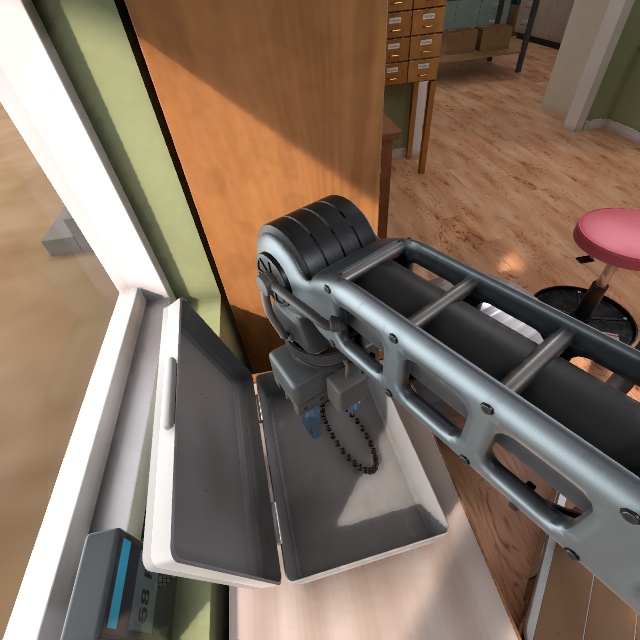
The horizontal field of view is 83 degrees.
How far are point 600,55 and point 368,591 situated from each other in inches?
153.94

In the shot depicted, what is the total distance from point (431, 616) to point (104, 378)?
0.465m

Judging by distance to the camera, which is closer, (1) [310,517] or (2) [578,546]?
(2) [578,546]

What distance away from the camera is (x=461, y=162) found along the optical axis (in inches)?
112.93

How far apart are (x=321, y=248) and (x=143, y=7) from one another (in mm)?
381

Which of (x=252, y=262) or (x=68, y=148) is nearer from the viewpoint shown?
(x=68, y=148)

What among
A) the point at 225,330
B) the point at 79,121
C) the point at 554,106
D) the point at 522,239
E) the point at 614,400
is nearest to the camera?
the point at 614,400

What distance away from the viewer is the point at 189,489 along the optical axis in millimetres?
305

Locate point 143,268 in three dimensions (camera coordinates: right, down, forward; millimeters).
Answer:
(-288, -84, 592)

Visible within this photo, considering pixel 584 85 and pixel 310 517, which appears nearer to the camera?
pixel 310 517

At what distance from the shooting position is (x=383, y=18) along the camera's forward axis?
1.401ft

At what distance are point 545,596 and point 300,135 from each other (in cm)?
113.7

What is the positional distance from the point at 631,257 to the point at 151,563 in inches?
57.95

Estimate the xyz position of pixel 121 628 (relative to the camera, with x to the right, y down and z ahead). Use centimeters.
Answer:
(-14.7, 22.8, 26.8)

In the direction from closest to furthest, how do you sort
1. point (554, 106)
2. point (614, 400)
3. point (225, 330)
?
point (614, 400) → point (225, 330) → point (554, 106)

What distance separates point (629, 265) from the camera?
116.4 cm

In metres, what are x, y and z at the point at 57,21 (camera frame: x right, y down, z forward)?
(-0.283, -0.322, 0.391)

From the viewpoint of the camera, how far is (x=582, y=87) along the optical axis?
2958 millimetres

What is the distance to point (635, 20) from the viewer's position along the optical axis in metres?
2.616

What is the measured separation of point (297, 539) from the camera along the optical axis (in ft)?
1.337

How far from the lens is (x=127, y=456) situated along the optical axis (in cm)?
43.8

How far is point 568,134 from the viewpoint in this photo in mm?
3092
